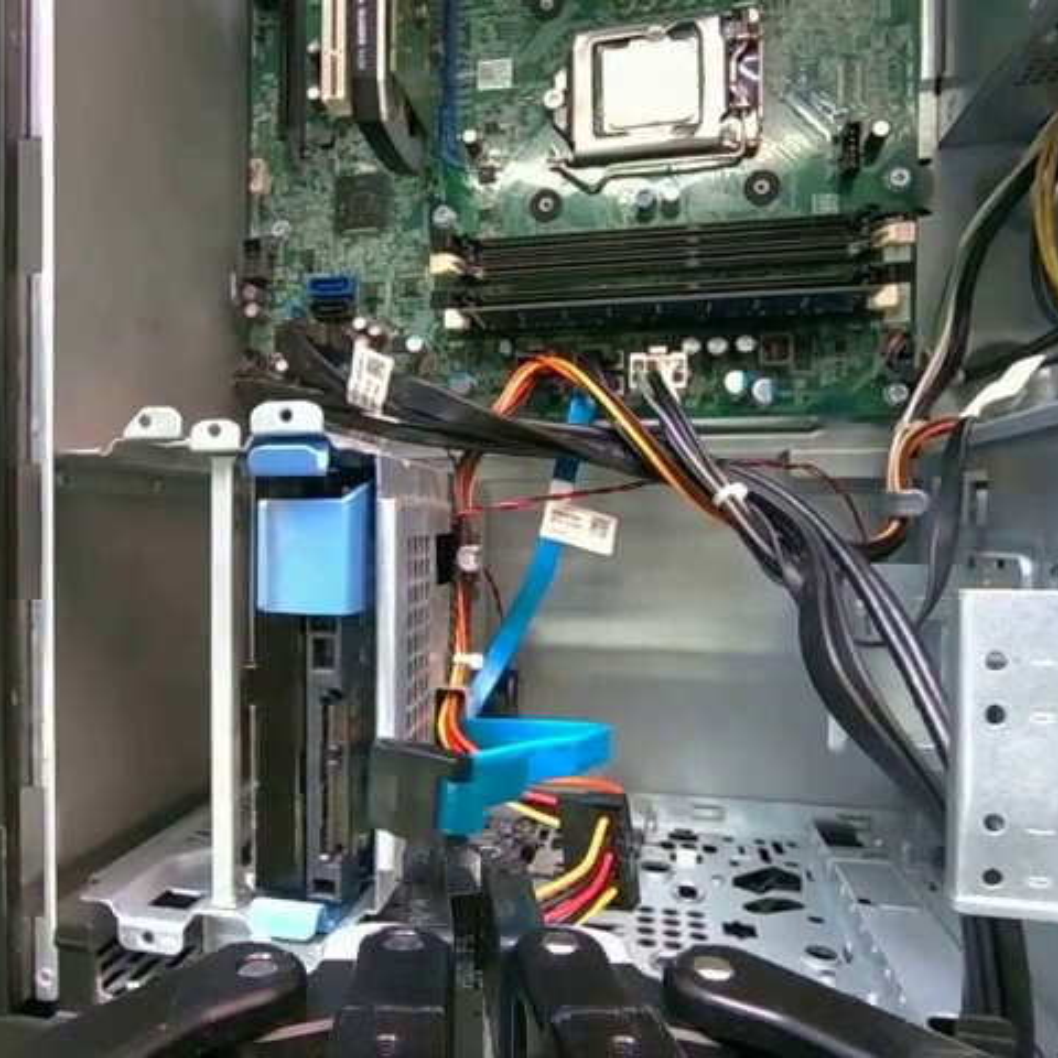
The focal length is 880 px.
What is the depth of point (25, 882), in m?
0.205
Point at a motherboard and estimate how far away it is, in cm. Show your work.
Pixel: (673, 188)
Endpoints: (252, 209), (920, 209)
Size in pixels = 920 - 252 = 668 px
True size ≈ 24.2 cm
Depth = focal length * true size / size in pixels = 880 * 24.2 / 668 = 31.9 cm
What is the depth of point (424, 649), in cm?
23.7
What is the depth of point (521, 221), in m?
0.324
